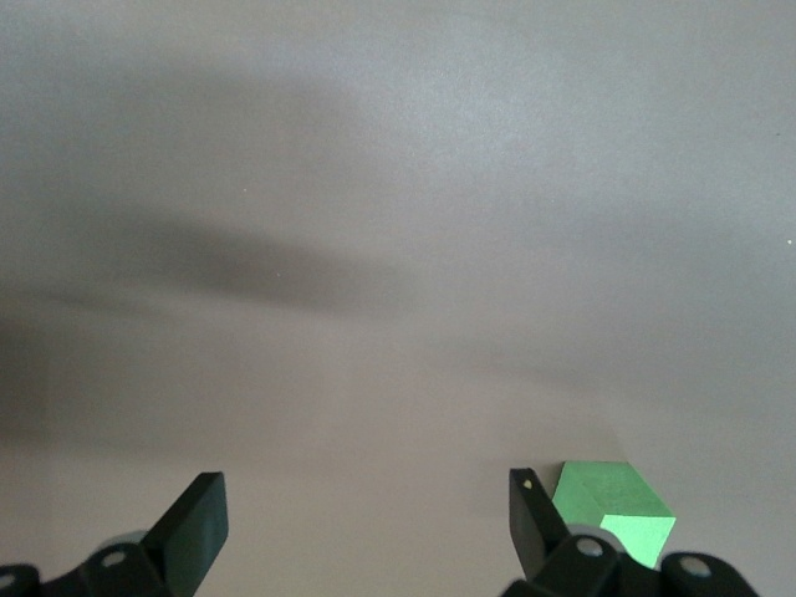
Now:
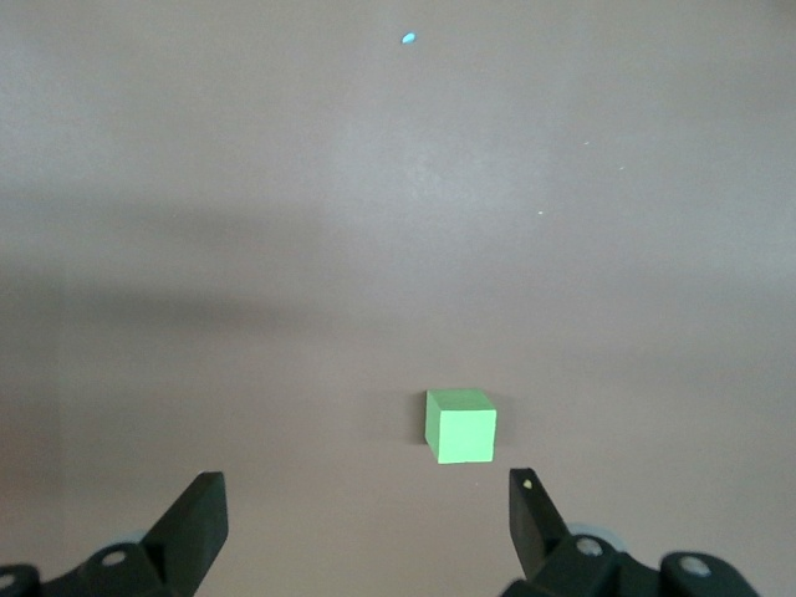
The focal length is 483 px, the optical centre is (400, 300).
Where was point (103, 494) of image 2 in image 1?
hidden
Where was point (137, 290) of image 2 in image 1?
[173, 301]
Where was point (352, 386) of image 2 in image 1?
[469, 452]
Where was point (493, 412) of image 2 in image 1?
[670, 520]
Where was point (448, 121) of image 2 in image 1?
[705, 83]
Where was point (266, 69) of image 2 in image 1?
out of view
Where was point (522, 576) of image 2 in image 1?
on the gripper
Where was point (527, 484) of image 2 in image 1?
on the gripper
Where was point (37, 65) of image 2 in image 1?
out of view
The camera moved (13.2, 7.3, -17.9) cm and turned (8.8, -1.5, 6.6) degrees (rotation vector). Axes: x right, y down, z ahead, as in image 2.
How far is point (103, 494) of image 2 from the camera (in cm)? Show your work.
Match in image 1: hidden, so can't triangulate
Depth ≈ 51.6 cm
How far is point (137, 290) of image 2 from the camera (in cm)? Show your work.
Match in image 1: (173, 301)
Lens distortion: small
Without the rotation = (173, 301) rotated by (-8.8, 1.5, -6.6) degrees = (191, 401)
Disparity in y = 401 - 290 = 111 px
Pixels from centre = 401 - 300 = 101 px
Depth = (focal length · move down - pixels from centre · move ahead) / disparity = (483 · 7.3 - 101 · (-17.9)) / 111 = (3525.9 - (-1807.9)) / 111 = 5333.8 / 111 = 48.1 cm
